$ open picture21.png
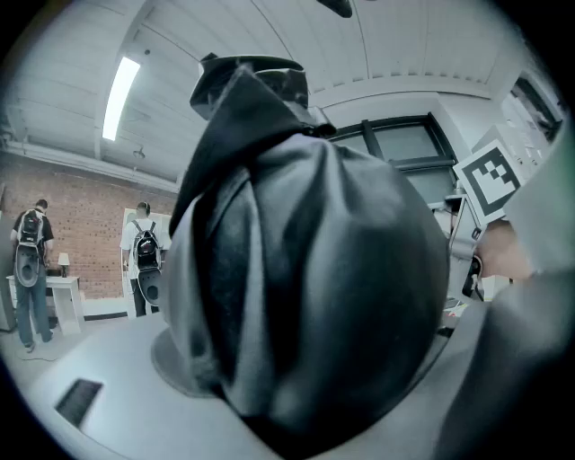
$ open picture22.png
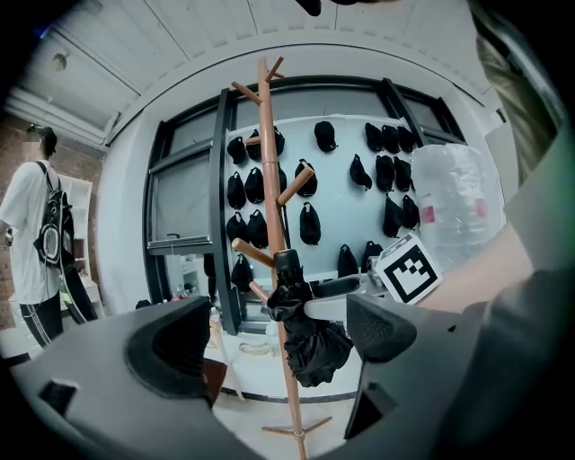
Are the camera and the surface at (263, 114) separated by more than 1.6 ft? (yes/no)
No.
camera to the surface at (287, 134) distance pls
The surface at (287, 134) sits 3.0 ft from the camera.
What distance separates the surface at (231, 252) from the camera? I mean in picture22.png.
The distance from the camera to the surface at (231, 252) is 3.0 ft.
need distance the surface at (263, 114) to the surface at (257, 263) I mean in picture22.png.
The direct distance between the surface at (263, 114) and the surface at (257, 263) works out to 2.7 ft.
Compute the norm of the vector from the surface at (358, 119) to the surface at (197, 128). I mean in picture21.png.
Measured point to point, the surface at (358, 119) and the surface at (197, 128) are 6.9 ft apart.
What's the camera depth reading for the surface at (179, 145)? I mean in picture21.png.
The distance from the camera to the surface at (179, 145) comes out to 5.4 ft.
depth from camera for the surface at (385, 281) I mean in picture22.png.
The depth of the surface at (385, 281) is 0.4 ft.
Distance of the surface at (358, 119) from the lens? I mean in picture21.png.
The depth of the surface at (358, 119) is 4.0 ft.
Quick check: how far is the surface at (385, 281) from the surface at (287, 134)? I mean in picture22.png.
The direct distance between the surface at (385, 281) and the surface at (287, 134) works out to 3.7 ft.
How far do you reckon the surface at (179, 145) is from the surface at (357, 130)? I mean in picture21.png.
The 3D distance between the surface at (179, 145) and the surface at (357, 130) comes to 8.7 ft.
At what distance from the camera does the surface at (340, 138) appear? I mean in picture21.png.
Relative to the camera, the surface at (340, 138) sits at a depth of 4.9 ft.
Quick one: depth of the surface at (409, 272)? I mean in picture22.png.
Relative to the camera, the surface at (409, 272) sits at a depth of 0.4 ft.
